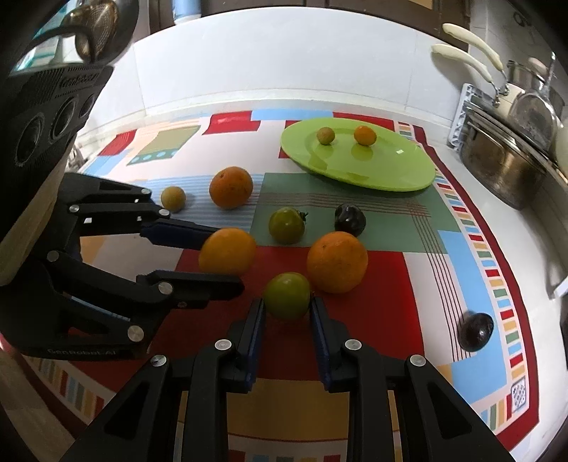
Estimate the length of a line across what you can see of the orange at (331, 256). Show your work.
Physical span ≈ 3.8 cm
Endpoints: (317, 239), (356, 286)
Apparent span = √((356 - 317)² + (286 - 239)²) = 61 px
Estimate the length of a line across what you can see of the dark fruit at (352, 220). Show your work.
Physical span ≈ 2.6 cm
Endpoints: (334, 214), (365, 224)
Apparent span = √((365 - 334)² + (224 - 214)²) = 33 px
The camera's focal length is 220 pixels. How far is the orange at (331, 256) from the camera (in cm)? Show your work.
Distance from the camera = focal length × physical span / apparent span = 220 × 3.8 / 61 = 13.7 cm
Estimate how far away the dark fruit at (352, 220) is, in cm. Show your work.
Distance from the camera = focal length × physical span / apparent span = 220 × 2.6 / 33 = 17.3 cm
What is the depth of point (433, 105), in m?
0.319
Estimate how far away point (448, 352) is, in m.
0.110
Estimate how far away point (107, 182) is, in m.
0.107
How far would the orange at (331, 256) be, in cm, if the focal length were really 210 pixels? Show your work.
Distance from the camera = focal length × physical span / apparent span = 210 × 3.8 / 61 = 13.1 cm
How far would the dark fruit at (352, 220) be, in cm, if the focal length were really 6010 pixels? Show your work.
Distance from the camera = focal length × physical span / apparent span = 6010 × 2.6 / 33 = 473.5 cm
